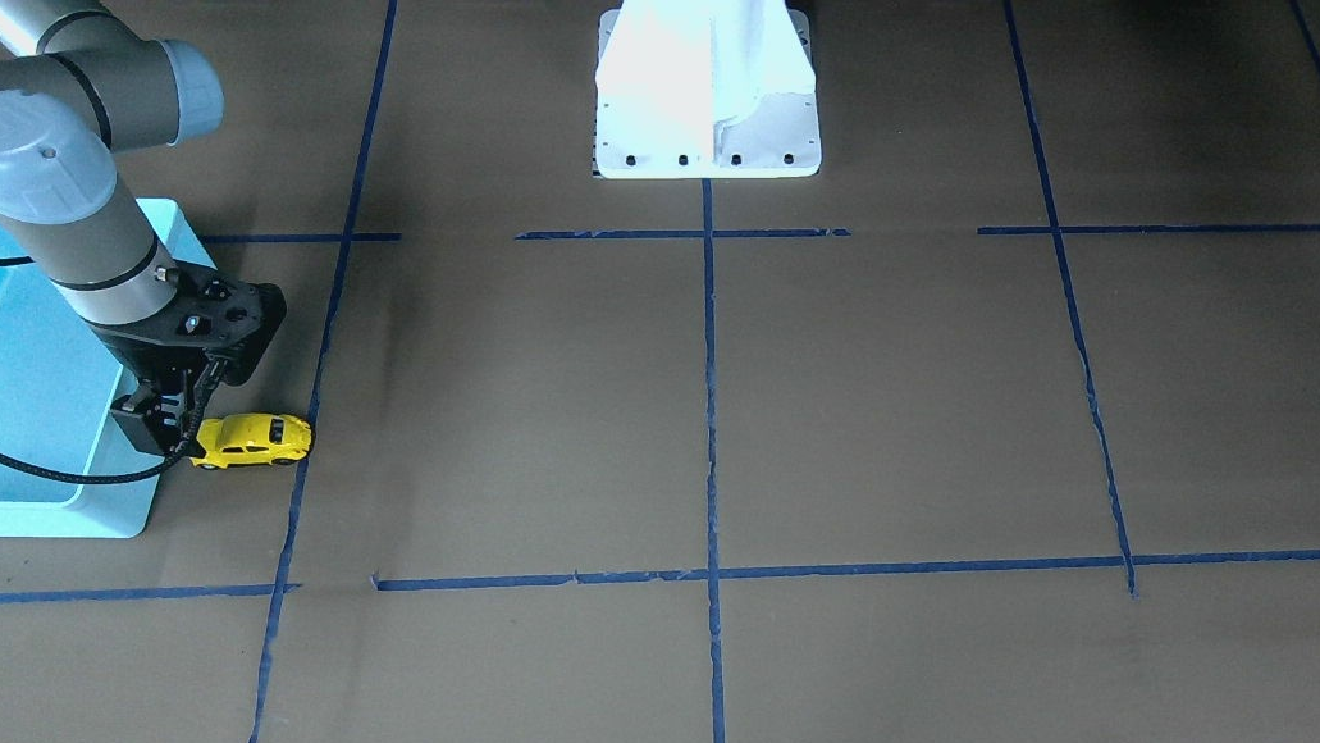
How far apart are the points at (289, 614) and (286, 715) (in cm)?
9.1
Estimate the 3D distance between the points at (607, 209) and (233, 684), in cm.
60.8
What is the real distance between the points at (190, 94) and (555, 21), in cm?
53.6
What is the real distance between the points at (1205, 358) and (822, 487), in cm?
45.1
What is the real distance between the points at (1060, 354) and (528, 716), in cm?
65.2
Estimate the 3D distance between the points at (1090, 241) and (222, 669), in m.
0.986
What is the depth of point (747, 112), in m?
1.044
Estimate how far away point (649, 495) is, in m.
0.864
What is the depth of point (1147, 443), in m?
0.914
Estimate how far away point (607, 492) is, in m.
0.861
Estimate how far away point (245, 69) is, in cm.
106.6
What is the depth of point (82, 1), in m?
0.678
